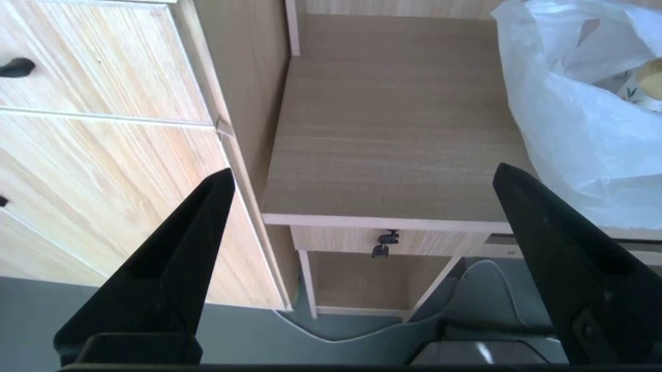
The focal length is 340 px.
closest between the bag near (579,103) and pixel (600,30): the bag near (579,103)
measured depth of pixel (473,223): 0.432 m
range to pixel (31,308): 1.128 m
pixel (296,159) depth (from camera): 0.482 m
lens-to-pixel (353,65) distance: 0.601 m
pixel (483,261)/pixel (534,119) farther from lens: pixel (483,261)
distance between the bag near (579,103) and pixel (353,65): 0.364 m
